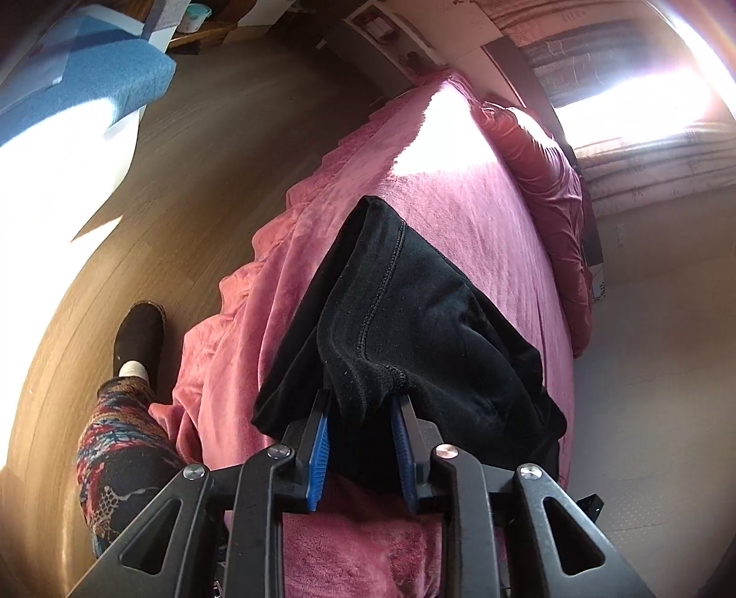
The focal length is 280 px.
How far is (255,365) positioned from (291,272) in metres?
0.099

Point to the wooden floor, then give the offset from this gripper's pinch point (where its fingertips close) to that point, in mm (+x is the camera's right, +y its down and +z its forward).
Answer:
[184, 175], offset (-439, -396, 405)

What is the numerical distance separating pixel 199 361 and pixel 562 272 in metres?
1.495

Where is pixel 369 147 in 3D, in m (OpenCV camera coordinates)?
(0.017, -0.331, 0.470)

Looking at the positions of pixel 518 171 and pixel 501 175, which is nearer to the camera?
pixel 501 175

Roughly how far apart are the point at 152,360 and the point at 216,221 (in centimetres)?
36.1

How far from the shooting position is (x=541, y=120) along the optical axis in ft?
3.648

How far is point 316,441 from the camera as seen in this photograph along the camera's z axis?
0.284ft

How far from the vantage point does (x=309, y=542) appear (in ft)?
0.402

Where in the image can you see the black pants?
(414, 313)

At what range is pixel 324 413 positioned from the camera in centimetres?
10.6

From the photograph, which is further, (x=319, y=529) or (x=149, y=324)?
(x=149, y=324)

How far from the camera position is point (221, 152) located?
2.000ft

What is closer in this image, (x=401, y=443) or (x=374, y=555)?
(x=401, y=443)

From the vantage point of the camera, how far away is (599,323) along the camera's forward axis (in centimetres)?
193.8

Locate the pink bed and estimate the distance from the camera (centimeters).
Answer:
(483, 216), 43.7 centimeters

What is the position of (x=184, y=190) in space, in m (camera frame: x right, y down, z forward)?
(-0.428, -0.315, 0.534)

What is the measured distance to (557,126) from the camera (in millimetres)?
1097

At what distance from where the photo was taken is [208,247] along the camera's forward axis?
1.874 ft

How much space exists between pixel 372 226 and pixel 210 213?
0.580 m
